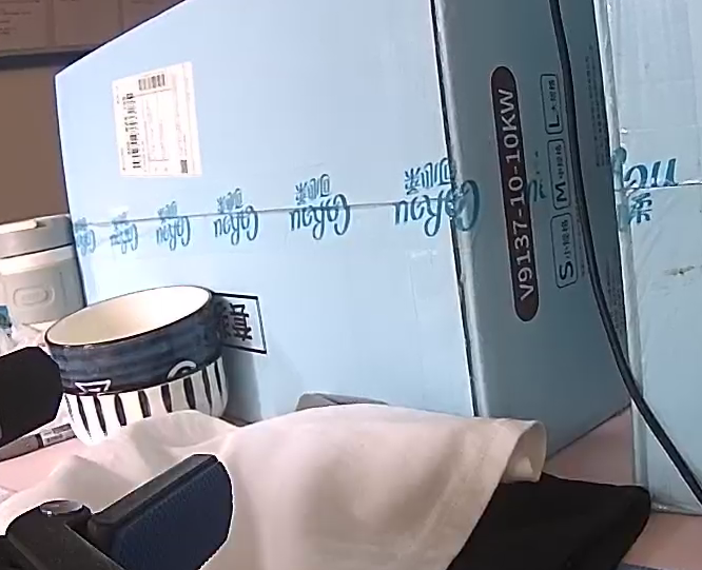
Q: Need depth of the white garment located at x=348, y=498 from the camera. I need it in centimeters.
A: 29.1 cm.
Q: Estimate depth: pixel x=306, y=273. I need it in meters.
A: 0.422 m.
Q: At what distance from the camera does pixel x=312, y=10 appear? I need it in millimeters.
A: 374 mm.
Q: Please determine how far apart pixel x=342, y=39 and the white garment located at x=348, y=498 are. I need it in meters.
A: 0.208 m.
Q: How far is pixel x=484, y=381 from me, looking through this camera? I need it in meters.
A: 0.342 m.
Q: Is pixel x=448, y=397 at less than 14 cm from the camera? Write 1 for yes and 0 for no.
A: 0
